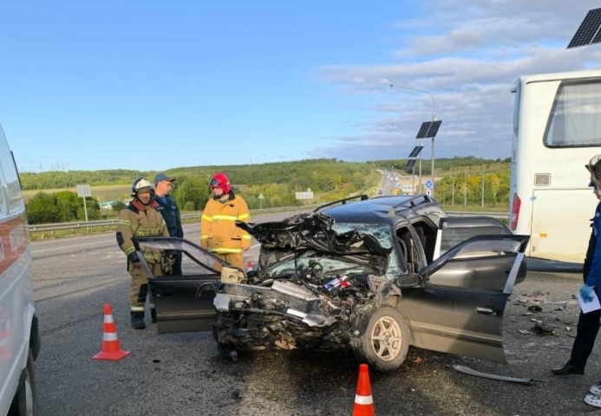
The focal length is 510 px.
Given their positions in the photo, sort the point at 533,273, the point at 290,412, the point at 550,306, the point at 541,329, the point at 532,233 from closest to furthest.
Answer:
the point at 290,412, the point at 541,329, the point at 550,306, the point at 532,233, the point at 533,273

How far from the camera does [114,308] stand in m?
7.80

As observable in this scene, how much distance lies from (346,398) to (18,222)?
2877 mm

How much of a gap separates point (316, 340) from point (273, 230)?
1339 mm

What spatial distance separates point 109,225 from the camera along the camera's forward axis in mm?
29771

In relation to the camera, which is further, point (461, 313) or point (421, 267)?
point (421, 267)

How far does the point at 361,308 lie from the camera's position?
177 inches

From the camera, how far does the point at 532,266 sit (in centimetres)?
1095

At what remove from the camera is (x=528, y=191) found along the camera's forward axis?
864cm

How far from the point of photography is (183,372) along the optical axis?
16.4 ft

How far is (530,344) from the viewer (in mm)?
5571

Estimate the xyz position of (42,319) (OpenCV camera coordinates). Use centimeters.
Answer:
(-368, 159, 725)

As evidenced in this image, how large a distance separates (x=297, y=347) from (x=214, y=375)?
899mm

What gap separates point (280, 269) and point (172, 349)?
159 centimetres

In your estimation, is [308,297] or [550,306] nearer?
[308,297]

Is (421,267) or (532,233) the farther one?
(532,233)

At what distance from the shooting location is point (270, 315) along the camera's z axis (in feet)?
15.0

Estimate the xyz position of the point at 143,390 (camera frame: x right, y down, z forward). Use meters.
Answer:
(-1.41, 1.64, 4.55)

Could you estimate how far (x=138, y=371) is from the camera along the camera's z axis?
5.04 meters

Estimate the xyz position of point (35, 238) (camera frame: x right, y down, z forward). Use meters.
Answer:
(-12.11, 1.41, 23.26)

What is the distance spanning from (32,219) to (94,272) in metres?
27.4

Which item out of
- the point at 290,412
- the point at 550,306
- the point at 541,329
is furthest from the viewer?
the point at 550,306

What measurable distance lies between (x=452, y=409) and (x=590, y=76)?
674cm
